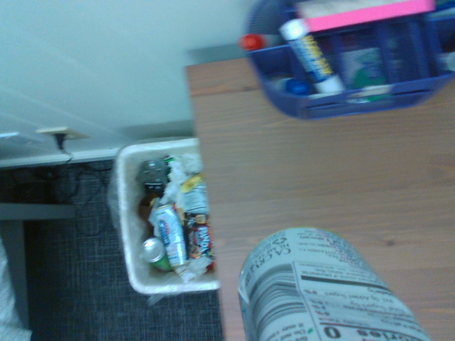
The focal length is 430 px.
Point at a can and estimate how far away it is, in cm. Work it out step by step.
Location: (153, 253)
Endpoints: (149, 239), (159, 268)
Size in the image = sqrt((159 - 149)^2 + (268 - 239)^2) = 31 px
True size ≈ 8.1 cm
Distance = focal length * true size / size in the image = 430 * 8.1 / 31 = 112.4 cm
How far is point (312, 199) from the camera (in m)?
0.519
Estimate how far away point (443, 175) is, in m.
0.497
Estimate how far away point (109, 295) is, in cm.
139.8
